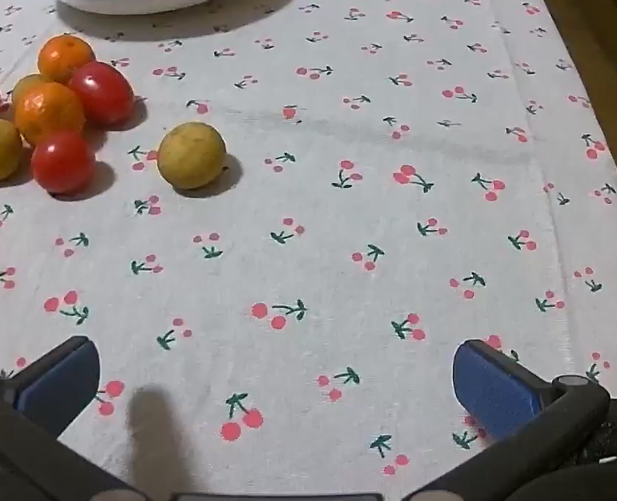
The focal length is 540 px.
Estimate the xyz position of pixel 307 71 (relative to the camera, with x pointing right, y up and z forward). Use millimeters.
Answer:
(0, 99, 290)

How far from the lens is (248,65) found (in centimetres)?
29.2

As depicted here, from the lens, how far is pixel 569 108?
0.280 meters

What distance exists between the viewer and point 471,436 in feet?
0.561

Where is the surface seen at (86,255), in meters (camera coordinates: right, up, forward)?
(-0.090, -0.003, 0.207)

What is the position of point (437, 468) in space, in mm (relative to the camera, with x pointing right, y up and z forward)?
(43, -71, 164)

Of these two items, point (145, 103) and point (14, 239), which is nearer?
point (14, 239)

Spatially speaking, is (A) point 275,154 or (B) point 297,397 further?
(A) point 275,154

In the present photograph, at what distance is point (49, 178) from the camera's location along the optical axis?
21.2cm

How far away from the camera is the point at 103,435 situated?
16.4 centimetres

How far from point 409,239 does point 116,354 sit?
0.404 feet

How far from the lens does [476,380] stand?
4.95 inches

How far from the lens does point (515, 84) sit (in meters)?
0.290

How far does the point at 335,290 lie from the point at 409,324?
3.1cm

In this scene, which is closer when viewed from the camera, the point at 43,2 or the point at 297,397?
the point at 297,397

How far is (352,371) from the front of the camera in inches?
7.29

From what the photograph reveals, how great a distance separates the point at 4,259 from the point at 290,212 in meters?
0.124

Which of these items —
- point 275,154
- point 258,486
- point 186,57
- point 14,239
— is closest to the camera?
point 258,486

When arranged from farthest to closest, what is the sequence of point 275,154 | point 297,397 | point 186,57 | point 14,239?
point 186,57
point 275,154
point 14,239
point 297,397

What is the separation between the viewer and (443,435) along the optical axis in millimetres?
171

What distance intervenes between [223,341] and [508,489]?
14.0 cm

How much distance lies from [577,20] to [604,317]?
95.5 centimetres

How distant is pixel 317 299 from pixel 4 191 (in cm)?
15.3
